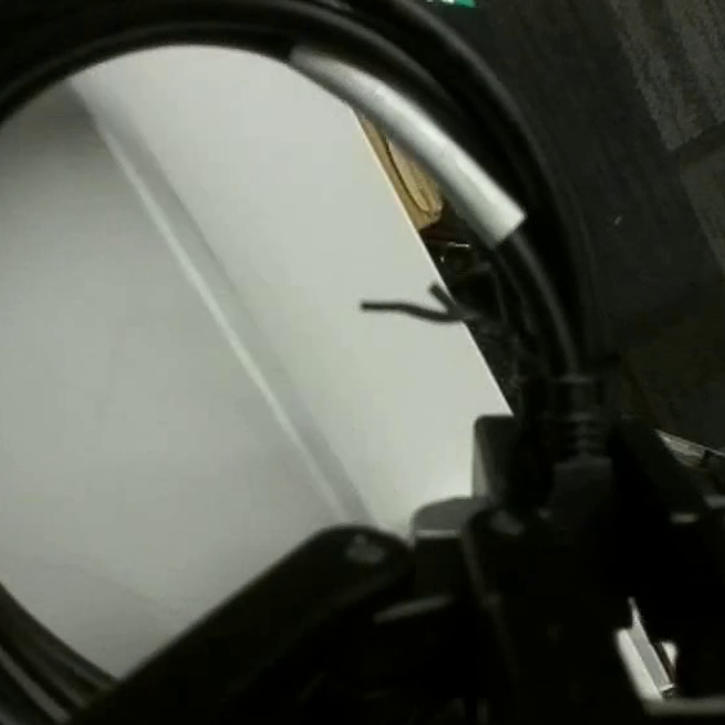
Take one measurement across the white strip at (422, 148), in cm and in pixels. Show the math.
Physical size ~ 4.1 cm
Edge pixels: (315, 49), (513, 231)
Size in the image = sqrt((513 - 315)**2 + (231 - 49)**2) = 269 px
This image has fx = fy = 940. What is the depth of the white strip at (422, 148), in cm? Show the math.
Depth = focal length * physical size / size in the image = 940 * 4.1 / 269 = 14.3 cm
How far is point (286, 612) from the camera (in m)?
0.106
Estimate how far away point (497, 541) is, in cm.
12.2
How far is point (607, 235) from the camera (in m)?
1.863
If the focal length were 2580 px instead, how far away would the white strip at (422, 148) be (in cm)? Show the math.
Depth = focal length * physical size / size in the image = 2580 * 4.1 / 269 = 39.3 cm
